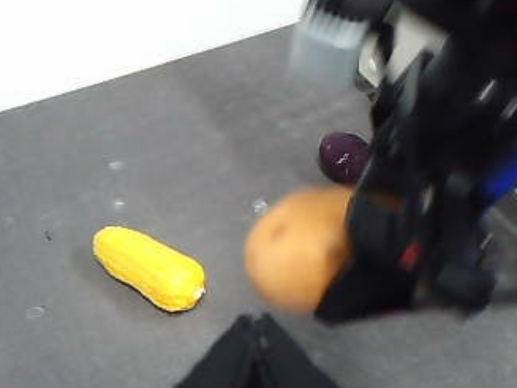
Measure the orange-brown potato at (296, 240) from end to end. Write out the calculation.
Actual size ≈ 6.1 cm
Opposite edges: (295, 311), (298, 190)
Apparent size = √((298 - 295)² + (311 - 190)²) = 121 px
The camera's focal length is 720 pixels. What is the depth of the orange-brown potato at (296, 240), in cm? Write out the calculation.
Distance = focal length · actual size / apparent size = 720 · 6.1 / 121 = 36.3 cm
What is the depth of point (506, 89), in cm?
28.4
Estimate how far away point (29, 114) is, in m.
0.892
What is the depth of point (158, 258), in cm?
60.8
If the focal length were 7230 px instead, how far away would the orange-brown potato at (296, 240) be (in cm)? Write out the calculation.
Distance = focal length · actual size / apparent size = 7230 · 6.1 / 121 = 364.5 cm
